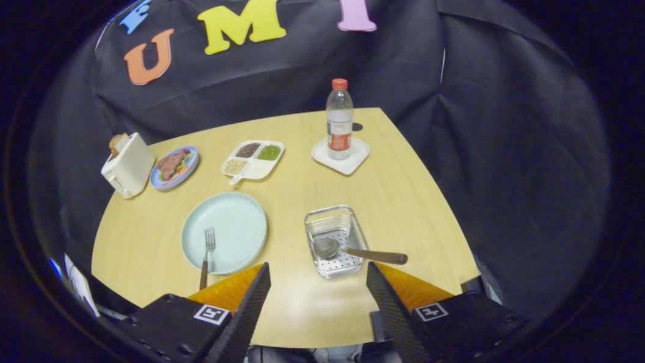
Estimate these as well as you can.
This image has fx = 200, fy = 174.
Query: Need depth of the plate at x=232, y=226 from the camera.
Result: Around 37.7 centimetres.
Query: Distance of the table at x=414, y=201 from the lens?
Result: Around 39.7 centimetres.
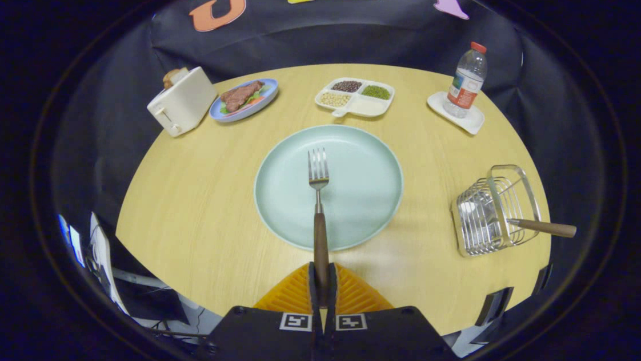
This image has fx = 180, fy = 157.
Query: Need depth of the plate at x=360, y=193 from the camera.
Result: Around 24.9 centimetres.
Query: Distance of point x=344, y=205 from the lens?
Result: Around 24.3 centimetres.
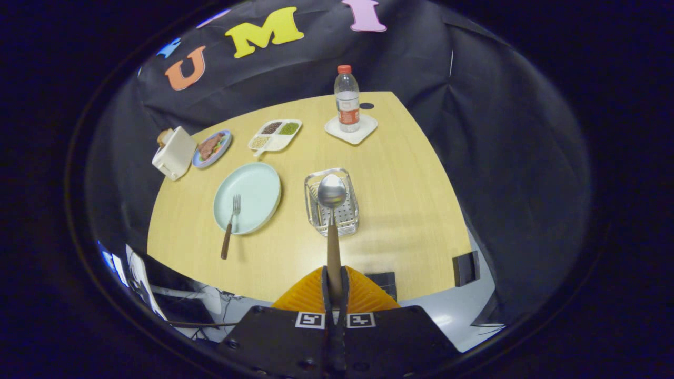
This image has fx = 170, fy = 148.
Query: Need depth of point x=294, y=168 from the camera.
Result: Around 42.3 centimetres.
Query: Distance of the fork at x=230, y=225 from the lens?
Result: Around 31.4 centimetres.
